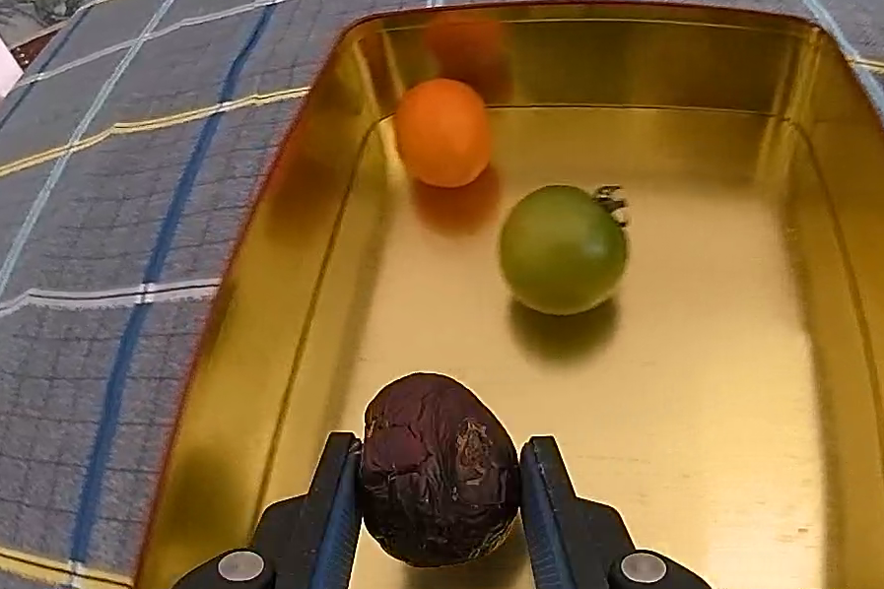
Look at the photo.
Sorting the orange fruit @ (438, 122) and the green tomato @ (564, 246) by pixel row counted from the top, smallest first, which ends up first in the list: the orange fruit @ (438, 122) or the green tomato @ (564, 246)? -> The orange fruit
At a constant speed, which of the dark brown fruit @ (438, 469) or the orange fruit @ (438, 122) would the camera reach later if heading straight for it? -> The orange fruit
